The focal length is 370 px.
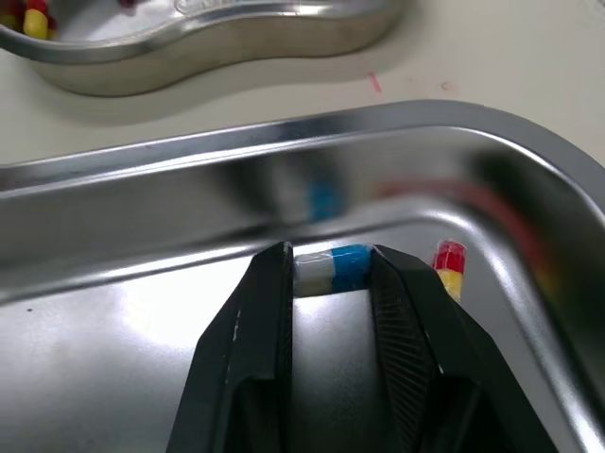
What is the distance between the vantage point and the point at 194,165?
9.0 centimetres

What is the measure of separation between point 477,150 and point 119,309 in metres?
0.107

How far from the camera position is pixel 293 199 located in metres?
0.103

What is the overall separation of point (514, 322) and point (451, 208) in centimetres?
3.6

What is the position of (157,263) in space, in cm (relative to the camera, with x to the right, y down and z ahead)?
(-4.2, 1.0, 10.5)

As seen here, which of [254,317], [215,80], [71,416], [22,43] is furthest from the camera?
[215,80]

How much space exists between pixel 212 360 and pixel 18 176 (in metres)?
0.070

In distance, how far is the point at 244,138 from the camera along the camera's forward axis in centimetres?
9.3

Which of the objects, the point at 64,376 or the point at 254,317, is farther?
the point at 64,376

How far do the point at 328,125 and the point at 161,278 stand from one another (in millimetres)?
63

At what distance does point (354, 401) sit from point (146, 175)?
0.246 feet

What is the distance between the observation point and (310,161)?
96 mm

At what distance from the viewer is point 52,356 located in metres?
0.096

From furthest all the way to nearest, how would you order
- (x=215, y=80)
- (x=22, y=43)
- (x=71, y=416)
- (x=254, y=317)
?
1. (x=215, y=80)
2. (x=22, y=43)
3. (x=71, y=416)
4. (x=254, y=317)

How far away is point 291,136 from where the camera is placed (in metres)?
0.094

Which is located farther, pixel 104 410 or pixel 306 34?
pixel 306 34

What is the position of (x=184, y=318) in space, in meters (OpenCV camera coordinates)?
(-0.032, 0.024, 0.101)

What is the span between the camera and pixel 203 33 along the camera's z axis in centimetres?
12.3

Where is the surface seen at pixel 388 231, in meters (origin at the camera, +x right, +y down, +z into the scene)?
(0.026, 0.001, 0.111)

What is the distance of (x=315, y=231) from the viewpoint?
10.9 cm

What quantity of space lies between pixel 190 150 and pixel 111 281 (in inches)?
1.75

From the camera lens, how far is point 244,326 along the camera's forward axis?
0.214 feet
